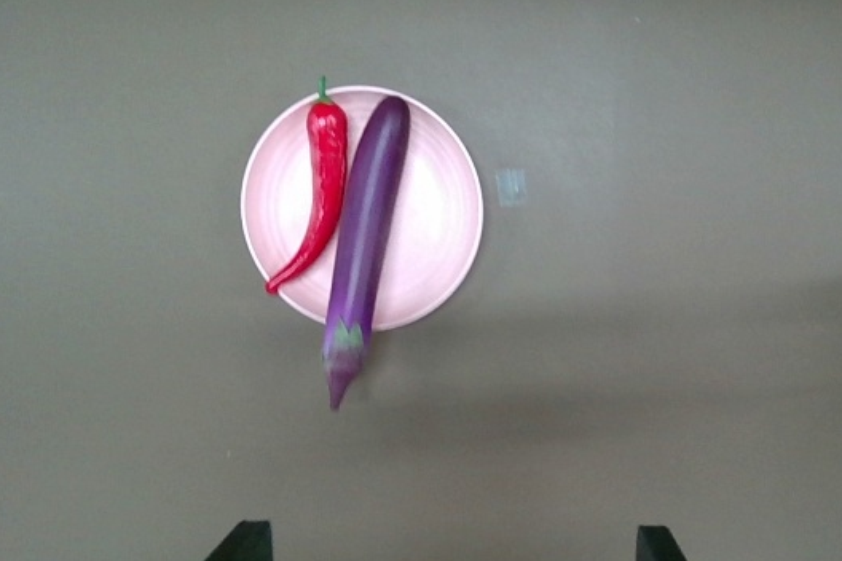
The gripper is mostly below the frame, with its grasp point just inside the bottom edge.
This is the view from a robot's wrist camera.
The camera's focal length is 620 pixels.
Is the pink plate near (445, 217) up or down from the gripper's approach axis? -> up
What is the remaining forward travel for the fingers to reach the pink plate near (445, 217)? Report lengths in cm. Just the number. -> 37.3
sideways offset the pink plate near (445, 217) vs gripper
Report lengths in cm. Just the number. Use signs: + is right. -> -3.3
